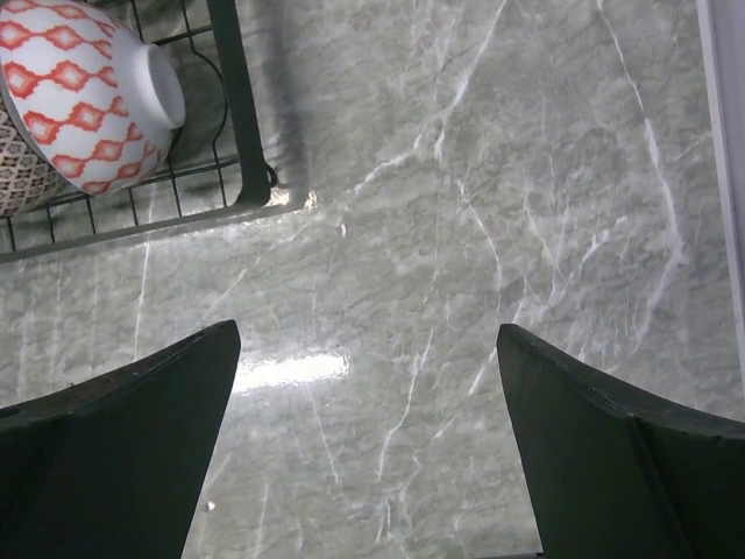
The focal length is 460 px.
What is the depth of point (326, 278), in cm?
34.9
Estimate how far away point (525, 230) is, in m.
0.326
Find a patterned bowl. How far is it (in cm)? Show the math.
Pixel: (97, 96)
Edge pixels: (29, 136), (132, 33)
Span in pixels = sqrt((132 - 29)**2 + (136 - 33)**2) = 146 px
Actual span ~ 8.3 cm
Depth = focal length * actual span / span in pixels = 460 * 8.3 / 146 = 26.2 cm
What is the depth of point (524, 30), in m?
0.308
